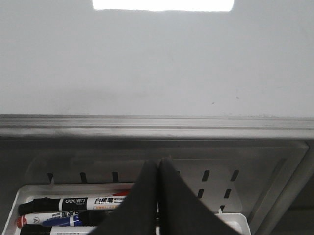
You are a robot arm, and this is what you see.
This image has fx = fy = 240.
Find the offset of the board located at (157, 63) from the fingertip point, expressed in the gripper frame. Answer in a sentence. Reaching the board located at (157, 63) means the fingers travel 0.0cm to the left, 3.7cm up and 11.4cm forward.
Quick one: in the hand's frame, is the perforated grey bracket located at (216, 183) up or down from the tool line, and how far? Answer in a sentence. The up/down move of the end effector in its own frame that lines it up with the perforated grey bracket located at (216, 183) is 13.6cm down.
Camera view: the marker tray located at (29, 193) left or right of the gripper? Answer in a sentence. Measured against the claw, the marker tray located at (29, 193) lies left.
